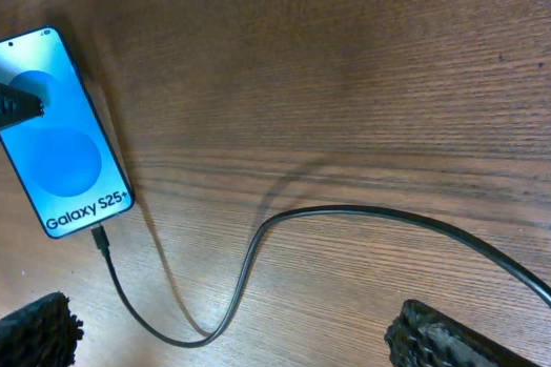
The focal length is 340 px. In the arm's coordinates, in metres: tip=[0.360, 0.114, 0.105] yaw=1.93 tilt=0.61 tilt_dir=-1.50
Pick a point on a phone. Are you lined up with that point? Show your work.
Phone: pixel (61, 154)
Spot straight below the gripper: (353, 207)
Offset right in the picture ≈ -0.220 m
Offset up in the picture ≈ 0.014 m
Picture right, in the arm's axes = (cos(yaw), sin(yaw)) = (cos(1.93), sin(1.93)) = (-0.352, 0.936)
Picture up, in the arm's axes = (-sin(yaw), cos(yaw)) = (-0.936, -0.352)
Move = offset right * picture right + offset up * picture up = -0.220 * (-0.352, 0.936) + 0.014 * (-0.936, -0.352) = (0.064, -0.211) m
New position = tip + move = (0.360, 0.114) + (0.064, -0.211) = (0.424, -0.097) m
Distance to move = sqrt(0.064^2 + (-0.211)^2) = 0.220 m
Lined up (within 0.02 m)? 0.220 >= 0.02, so no
